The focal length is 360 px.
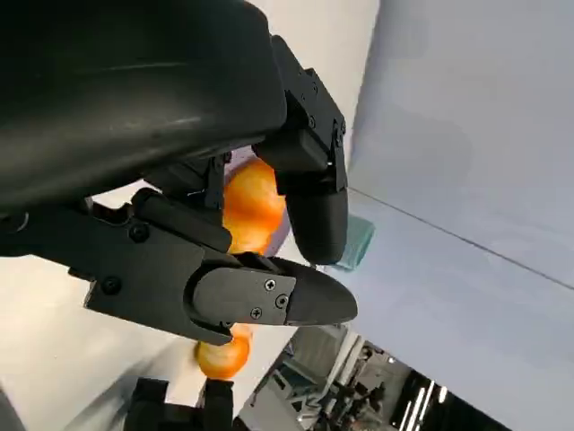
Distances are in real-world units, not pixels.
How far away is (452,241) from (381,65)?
0.989ft

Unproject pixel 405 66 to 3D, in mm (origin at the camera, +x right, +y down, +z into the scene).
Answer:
(159, -210, 489)

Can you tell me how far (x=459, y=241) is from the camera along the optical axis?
57.3 cm

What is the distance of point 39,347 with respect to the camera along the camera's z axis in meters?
0.220

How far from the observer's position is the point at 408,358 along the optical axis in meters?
0.756

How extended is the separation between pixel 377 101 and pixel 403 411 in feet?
9.569

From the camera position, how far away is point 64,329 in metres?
0.232

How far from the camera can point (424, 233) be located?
60.1 cm

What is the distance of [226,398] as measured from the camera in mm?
351

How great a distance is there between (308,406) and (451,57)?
5.783 feet

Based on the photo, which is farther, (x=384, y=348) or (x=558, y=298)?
(x=384, y=348)

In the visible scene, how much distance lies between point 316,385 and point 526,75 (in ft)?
5.767

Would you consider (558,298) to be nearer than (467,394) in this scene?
Yes

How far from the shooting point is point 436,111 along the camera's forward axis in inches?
19.59

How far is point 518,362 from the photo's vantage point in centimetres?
61.3

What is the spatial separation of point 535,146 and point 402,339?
0.462 meters

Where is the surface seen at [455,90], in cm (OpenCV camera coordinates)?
(21.9, -17.0, 47.0)

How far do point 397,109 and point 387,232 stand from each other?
22.0cm

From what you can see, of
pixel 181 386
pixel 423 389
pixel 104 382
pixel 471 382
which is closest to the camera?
pixel 104 382

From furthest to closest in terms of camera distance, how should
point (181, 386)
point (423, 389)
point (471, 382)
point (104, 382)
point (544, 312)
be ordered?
point (423, 389) > point (471, 382) > point (544, 312) > point (181, 386) > point (104, 382)

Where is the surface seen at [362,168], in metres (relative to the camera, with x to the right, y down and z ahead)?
(0.121, -0.083, 0.605)

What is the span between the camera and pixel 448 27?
440mm

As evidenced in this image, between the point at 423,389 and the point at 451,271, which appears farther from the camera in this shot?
the point at 423,389
